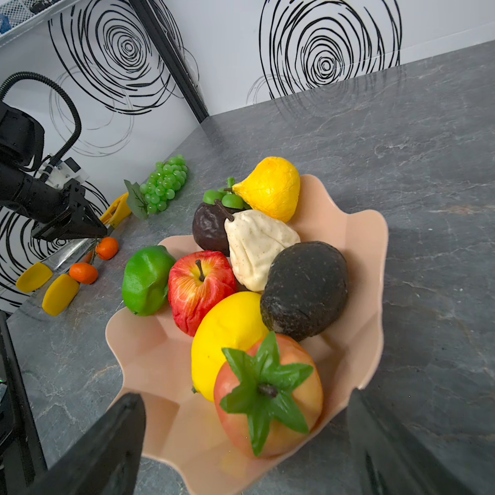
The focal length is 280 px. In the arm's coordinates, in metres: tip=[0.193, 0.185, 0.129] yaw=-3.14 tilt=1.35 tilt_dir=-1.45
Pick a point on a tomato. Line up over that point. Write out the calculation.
Tomato: pixel (285, 439)
Going straight down, the gripper lands at: (337, 482)
Gap right in the picture ≈ -0.005 m
Gap up in the picture ≈ 0.004 m
Picture right, in the arm's axes = (cos(yaw), sin(yaw)) = (cos(-3.14), sin(-3.14)) = (-1.000, -0.002)
Picture up, in the arm's axes = (-sin(yaw), cos(yaw)) = (0.002, -1.000)
Move = gap right × picture right + gap up × picture up = -0.005 × (-1.000, -0.002) + 0.004 × (0.002, -1.000) = (0.005, -0.004) m
Target = tip + move = (0.193, 0.185) + (0.005, -0.004) = (0.198, 0.181) m
Distance to move = √(0.005² + (-0.004)²) = 0.006 m
Lined up before moving (within 0.02 m)? 0.006 < 0.02, so yes
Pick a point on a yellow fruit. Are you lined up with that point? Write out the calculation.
Yellow fruit: pixel (268, 189)
Going straight down, the gripper lands at: (337, 482)
Gap right in the picture ≈ 0.010 m (as if seen from straight overhead; perspective puts the point's pixel left of the landing spot)
Gap up in the picture ≈ 0.172 m
Picture right, in the arm's axes = (cos(yaw), sin(yaw)) = (cos(-3.14), sin(-3.14)) = (-1.000, -0.002)
Picture up, in the arm's axes = (-sin(yaw), cos(yaw)) = (0.002, -1.000)
Move = gap right × picture right + gap up × picture up = 0.010 × (-1.000, -0.002) + 0.172 × (0.002, -1.000) = (-0.010, -0.172) m
Target = tip + move = (0.193, 0.185) + (-0.010, -0.172) = (0.183, 0.013) m
Distance to move = √((-0.010)² + (-0.172)²) = 0.172 m
Lined up (within 0.02 m)? 0.172 ≥ 0.02, so no
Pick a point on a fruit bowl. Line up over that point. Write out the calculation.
Fruit bowl: pixel (186, 440)
Going straight down, the gripper lands at: (337, 482)
Gap right in the picture ≈ -0.085 m
Gap up in the picture ≈ 0.022 m
Picture right, in the arm's axes = (cos(yaw), sin(yaw)) = (cos(-3.14), sin(-3.14)) = (-1.000, -0.002)
Picture up, in the arm's axes = (-sin(yaw), cos(yaw)) = (0.002, -1.000)
Move = gap right × picture right + gap up × picture up = -0.085 × (-1.000, -0.002) + 0.022 × (0.002, -1.000) = (0.085, -0.022) m
Target = tip + move = (0.193, 0.185) + (0.085, -0.022) = (0.278, 0.163) m
Distance to move = √(0.085² + (-0.022)²) = 0.088 m
Lined up before moving (within 0.02 m)? 0.088 ≥ 0.02, so no
